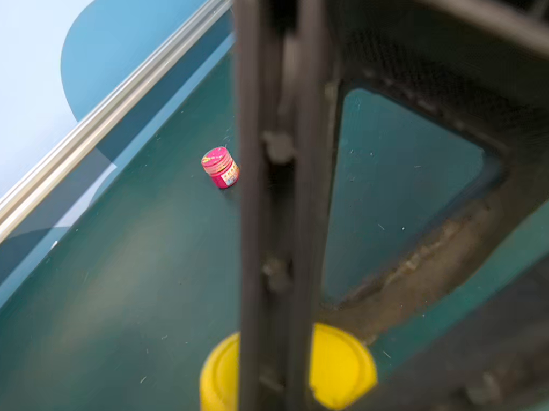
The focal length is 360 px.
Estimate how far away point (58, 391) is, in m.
0.315
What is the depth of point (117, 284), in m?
0.376
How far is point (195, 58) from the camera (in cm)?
63.4
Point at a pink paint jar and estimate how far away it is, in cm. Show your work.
Position in the image: (220, 167)
Edges: (210, 151), (232, 184)
Span in pixels = sqrt((232 - 210)^2 + (184 - 151)^2) = 40 px
Physical span ≈ 4.2 cm
Depth = focal length * physical span / span in pixels = 360 * 4.2 / 40 = 37.8 cm
